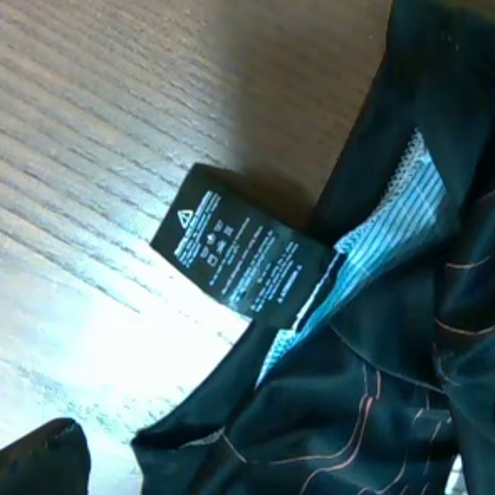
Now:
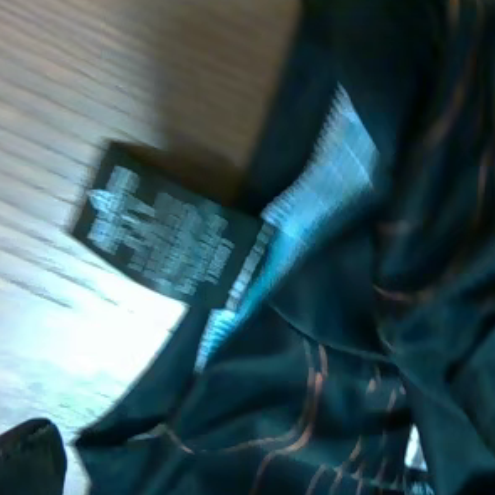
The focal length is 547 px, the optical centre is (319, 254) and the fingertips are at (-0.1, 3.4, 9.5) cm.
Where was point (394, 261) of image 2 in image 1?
[456, 297]
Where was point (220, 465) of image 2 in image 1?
[269, 477]
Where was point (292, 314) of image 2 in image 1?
[353, 339]
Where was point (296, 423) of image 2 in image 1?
[346, 443]
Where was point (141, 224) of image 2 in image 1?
[221, 243]
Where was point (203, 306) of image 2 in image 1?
[268, 324]
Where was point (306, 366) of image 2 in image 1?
[361, 389]
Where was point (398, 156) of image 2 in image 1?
[468, 201]
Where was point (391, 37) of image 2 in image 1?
[471, 91]
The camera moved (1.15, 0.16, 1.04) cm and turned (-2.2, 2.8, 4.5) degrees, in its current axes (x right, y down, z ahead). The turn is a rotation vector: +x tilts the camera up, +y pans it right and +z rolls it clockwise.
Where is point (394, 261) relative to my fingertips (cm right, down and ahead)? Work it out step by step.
Same point in image 1: (456, 297)
Lens distortion: small
Corrected for the turn = (456, 297) rotated by (2.2, -2.8, -4.5) degrees = (430, 266)
Shift in x = 430 - 394 = 36 px
Pixels from centre = 430 - 319 = 111 px
Depth = (focal length * move right - pixels from centre * move ahead) / shift = (547 * 1.15 - 111 * 1.04) / 36 = (629.05 - 115.44) / 36 = 513.61 / 36 = 14.3 cm
Right of the camera = (x - centre x) * depth / focal length = (394 - 319) * 14.3 / 547 = 2.0 cm
Down from the camera = (y - centre y) * depth / focal length = (261 - 254) * 14.3 / 547 = 0.2 cm
Offset = (right, down, depth) - fingertips = (2.0, 0.2, 14.3) - (-0.1, 3.4, 9.5) = (2.1, -3.2, 4.8) cm
Would the fingertips close on that exact spot? no
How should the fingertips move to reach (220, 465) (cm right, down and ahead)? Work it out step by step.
Same point in image 1: (269, 477)
Lens distortion: small
Corrected for the turn = (269, 477) rotated by (2.2, -2.8, -4.5) degrees = (260, 458)
Shift in x = 260 - 220 = 40 px
Pixels from centre = 260 - 319 = -59 px
Depth = (focal length * move right - pixels from centre * move ahead) / shift = (547 * 1.15 - (-59) * 1.04) / 40 = (629.05 - (-61.36)) / 40 = 690.41 / 40 = 17.3 cm
Right of the camera = (x - centre x) * depth / focal length = (220 - 319) * 17.3 / 547 = -3.1 cm
Down from the camera = (y - centre y) * depth / focal length = (465 - 254) * 17.3 / 547 = 6.7 cm
Offset = (right, down, depth) - fingertips = (-3.1, 6.7, 17.3) - (-0.1, 3.4, 9.5) = (-3.0, 3.3, 7.8) cm
Would the fingertips close on that exact spot? no
